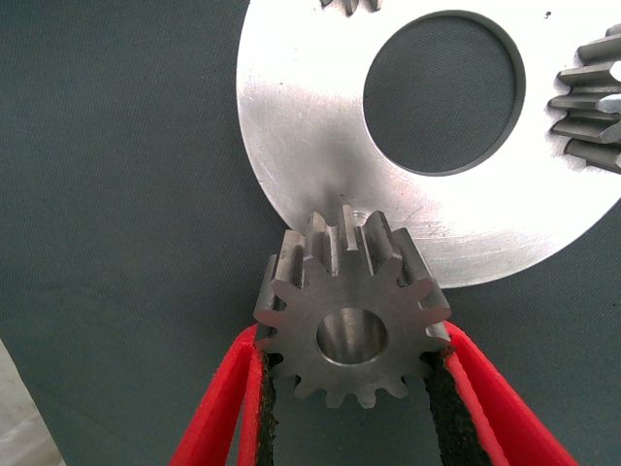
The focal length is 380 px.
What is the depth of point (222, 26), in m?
0.125
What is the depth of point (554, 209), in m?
0.127
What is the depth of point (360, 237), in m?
0.078
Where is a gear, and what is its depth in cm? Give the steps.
Pixel: (352, 306)
Edge pixels: (273, 353), (426, 266)
Size in pixels = √((426 - 273)² + (353 - 266)²) = 176 px
Actual size ≈ 3.7 cm
Distance from the camera = focal length · actual size / size in pixels = 380 · 3.7 / 176 = 8.0 cm
